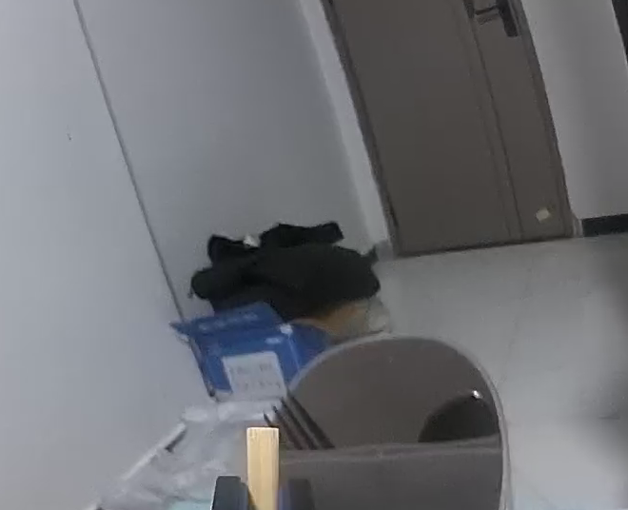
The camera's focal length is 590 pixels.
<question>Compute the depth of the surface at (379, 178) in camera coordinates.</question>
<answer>Roughly 108.2 inches from the viewpoint.</answer>
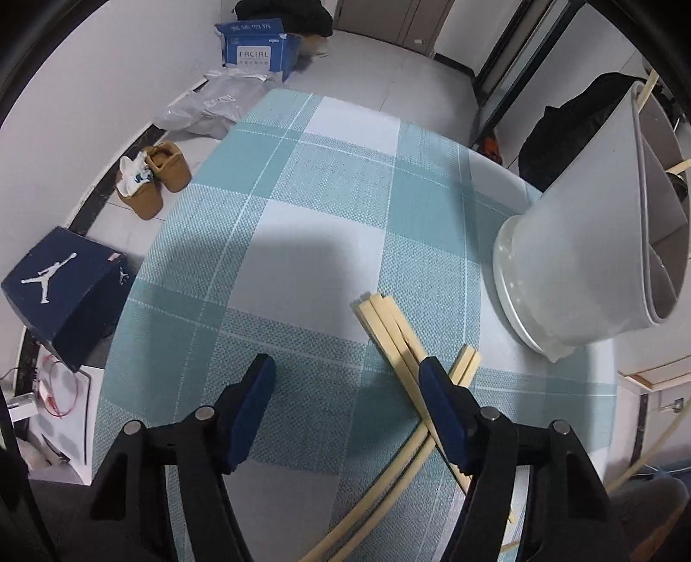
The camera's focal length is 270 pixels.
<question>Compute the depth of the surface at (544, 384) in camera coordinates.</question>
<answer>Roughly 5.9 inches from the viewpoint.</answer>
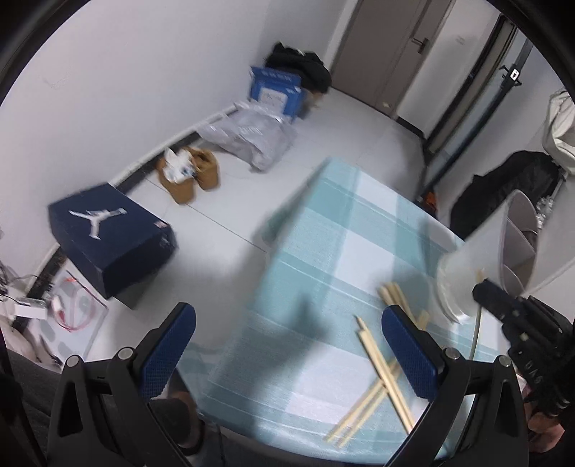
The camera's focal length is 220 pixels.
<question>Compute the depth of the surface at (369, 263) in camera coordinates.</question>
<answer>Roughly 9.9 inches from the viewpoint.</answer>
